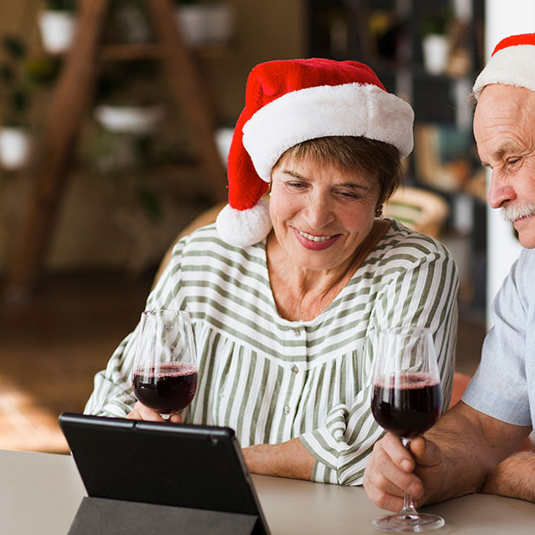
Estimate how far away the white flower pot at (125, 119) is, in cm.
614.8
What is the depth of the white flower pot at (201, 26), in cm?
589.5
